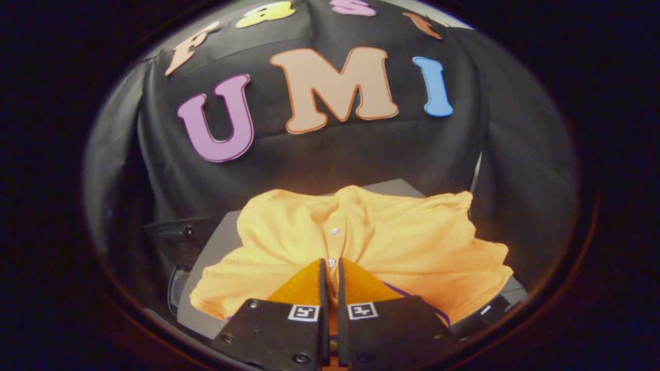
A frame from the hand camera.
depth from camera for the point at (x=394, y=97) roughly 16.6 inches
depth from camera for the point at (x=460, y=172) roughly 23.8 inches
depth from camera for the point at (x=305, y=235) roughly 6.7 inches
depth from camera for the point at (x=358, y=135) roughly 19.1 inches
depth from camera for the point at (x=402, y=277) roughly 4.4 inches
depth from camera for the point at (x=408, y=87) roughly 15.9 inches
